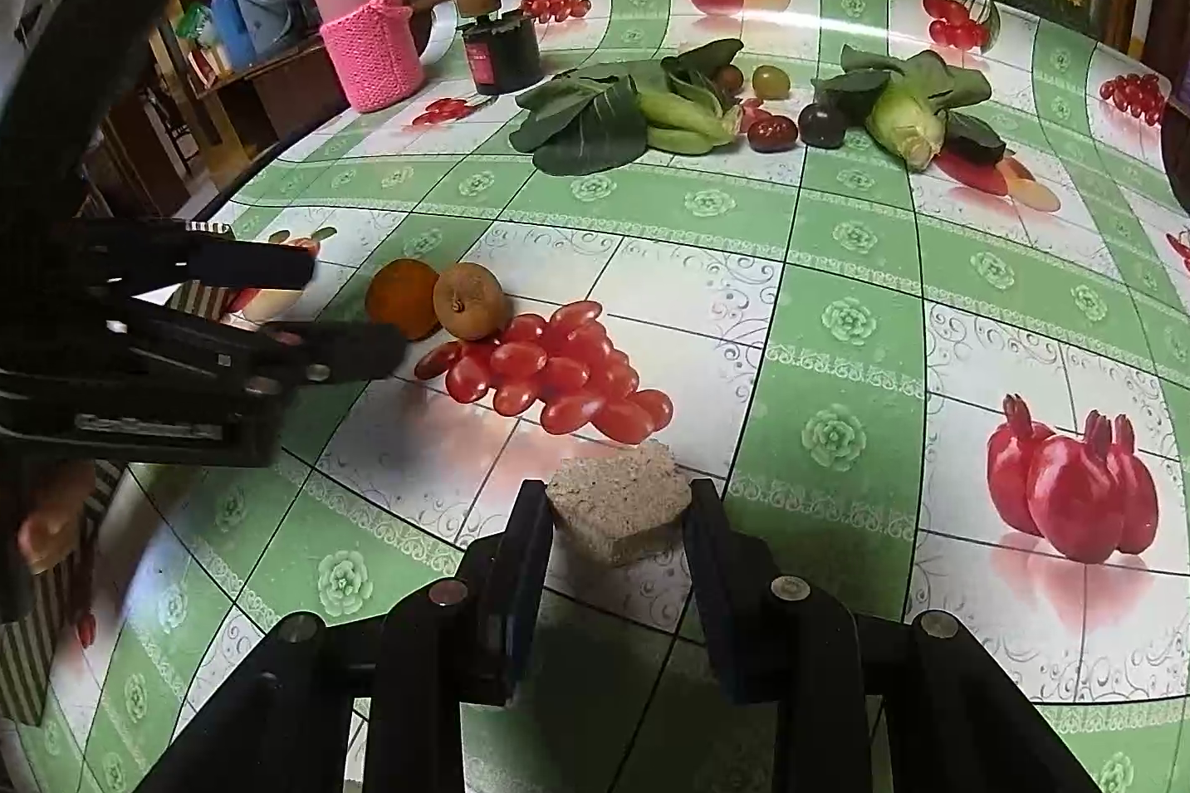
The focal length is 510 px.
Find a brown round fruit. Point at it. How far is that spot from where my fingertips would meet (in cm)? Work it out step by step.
Where the fingertips would meet: pixel (618, 504), depth ≈ 12.9 cm
Brown round fruit: pixel (468, 296), depth ≈ 17.1 cm
Ahead = object depth - fingertip depth = 17.1 - 12.9 = 4.2 cm
Right of the fingertips ≈ -5.1 cm
Down from the fingertips ≈ -6.0 cm
Total distance = √(ahead² + right² + down²) = √(4.2² + (-5.1)² + (-6.0)²) = 8.9 cm
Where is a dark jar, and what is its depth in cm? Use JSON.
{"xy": [501, 44], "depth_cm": 32.4}
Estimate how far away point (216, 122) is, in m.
1.448
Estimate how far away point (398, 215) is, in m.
0.257
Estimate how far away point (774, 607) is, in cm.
7.2
